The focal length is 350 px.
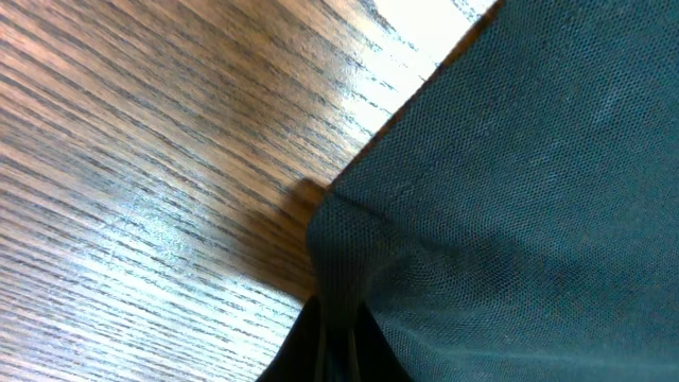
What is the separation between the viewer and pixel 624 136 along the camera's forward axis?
9.2cm

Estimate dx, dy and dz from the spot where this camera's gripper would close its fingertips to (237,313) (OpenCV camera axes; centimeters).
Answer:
(-2.8, 0.0, 0.1)

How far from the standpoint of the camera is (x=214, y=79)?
0.242 feet

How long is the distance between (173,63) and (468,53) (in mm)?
65

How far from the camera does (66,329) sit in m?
0.09

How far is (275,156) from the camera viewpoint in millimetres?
82

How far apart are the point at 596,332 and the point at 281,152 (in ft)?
0.41

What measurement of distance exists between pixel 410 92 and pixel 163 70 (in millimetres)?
54

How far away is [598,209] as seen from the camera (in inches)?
3.94

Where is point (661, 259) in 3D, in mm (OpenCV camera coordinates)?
(106, 22, 112)

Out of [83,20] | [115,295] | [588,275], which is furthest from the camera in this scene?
[588,275]

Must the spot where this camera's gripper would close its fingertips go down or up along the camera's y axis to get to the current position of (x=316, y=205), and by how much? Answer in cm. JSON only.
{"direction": "up", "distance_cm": 3.0}

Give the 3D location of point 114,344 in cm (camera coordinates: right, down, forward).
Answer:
(-6.3, 4.2, 9.5)

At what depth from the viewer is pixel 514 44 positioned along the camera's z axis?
0.262ft

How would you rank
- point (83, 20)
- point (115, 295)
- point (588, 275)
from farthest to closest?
1. point (588, 275)
2. point (115, 295)
3. point (83, 20)

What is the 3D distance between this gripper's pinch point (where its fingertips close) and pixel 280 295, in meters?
0.02

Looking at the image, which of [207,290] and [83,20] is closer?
[83,20]

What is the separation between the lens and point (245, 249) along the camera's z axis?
90 mm

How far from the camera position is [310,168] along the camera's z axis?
0.08 metres

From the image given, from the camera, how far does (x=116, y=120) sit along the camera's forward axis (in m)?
0.07

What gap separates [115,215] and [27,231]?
0.067 feet

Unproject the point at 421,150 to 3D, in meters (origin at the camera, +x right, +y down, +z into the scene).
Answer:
(0.020, -0.010, 0.086)

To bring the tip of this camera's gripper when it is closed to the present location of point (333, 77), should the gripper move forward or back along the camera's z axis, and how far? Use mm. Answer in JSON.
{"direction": "back", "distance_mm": 18}

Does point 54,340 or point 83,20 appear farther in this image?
point 54,340

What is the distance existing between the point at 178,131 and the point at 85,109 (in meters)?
0.02

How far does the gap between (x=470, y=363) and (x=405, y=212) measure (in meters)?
0.07
